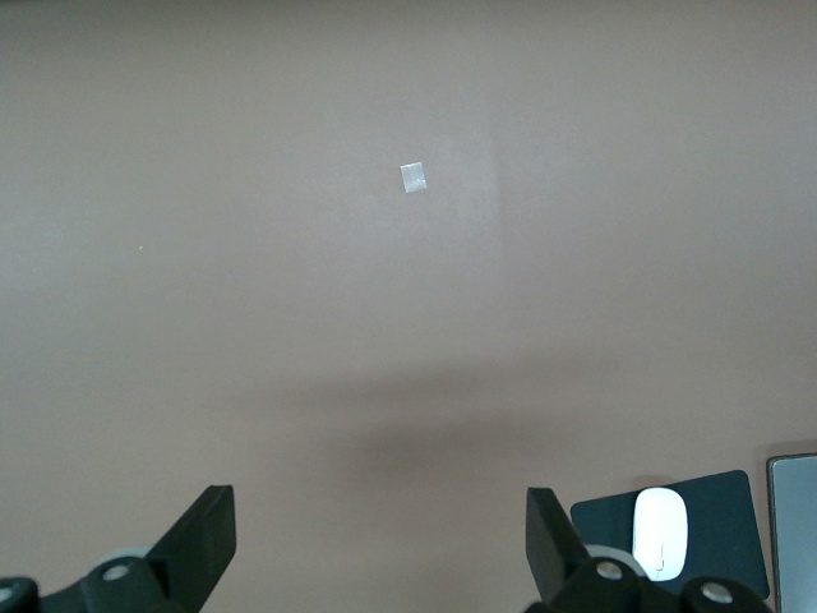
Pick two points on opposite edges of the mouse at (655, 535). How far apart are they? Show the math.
Real size ≈ 5.8 cm
Opposite edges: (633, 535), (687, 535)
Size in pixels = 687 − 633 = 54 px
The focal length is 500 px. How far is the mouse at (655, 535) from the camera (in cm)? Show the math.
Distance = focal length × real size ÷ size in pixels = 500 × 5.8 ÷ 54 = 53.7 cm
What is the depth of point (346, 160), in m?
0.544
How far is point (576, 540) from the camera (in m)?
0.117
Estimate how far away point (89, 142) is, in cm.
55.4
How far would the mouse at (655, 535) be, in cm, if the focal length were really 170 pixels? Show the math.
Distance = focal length × real size ÷ size in pixels = 170 × 5.8 ÷ 54 = 18.3 cm
